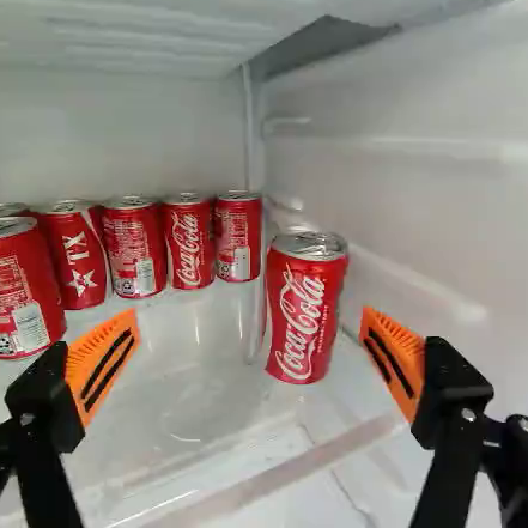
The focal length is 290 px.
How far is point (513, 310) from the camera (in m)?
0.141
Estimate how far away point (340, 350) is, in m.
0.272
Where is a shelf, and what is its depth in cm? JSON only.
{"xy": [204, 372], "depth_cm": 40.3}
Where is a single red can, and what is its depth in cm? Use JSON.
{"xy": [307, 305], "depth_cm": 17.6}
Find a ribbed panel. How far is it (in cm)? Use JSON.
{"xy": [96, 7], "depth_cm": 13.7}
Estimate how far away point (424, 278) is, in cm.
18.3
